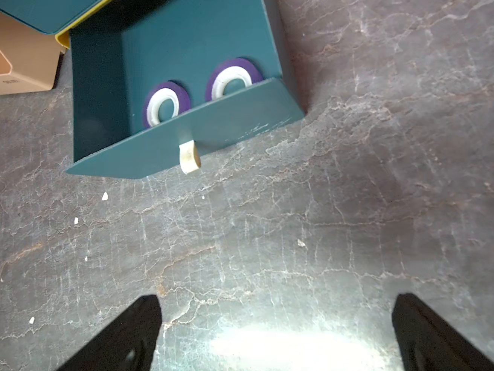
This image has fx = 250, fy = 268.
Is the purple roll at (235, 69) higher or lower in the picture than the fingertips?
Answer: higher
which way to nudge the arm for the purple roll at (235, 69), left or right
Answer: left
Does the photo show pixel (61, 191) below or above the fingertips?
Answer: above
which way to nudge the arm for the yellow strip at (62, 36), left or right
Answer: left
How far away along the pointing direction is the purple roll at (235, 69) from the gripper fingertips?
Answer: 17.2 cm
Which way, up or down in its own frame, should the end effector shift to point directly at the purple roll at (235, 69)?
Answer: up
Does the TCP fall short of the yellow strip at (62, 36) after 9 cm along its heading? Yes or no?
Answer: yes
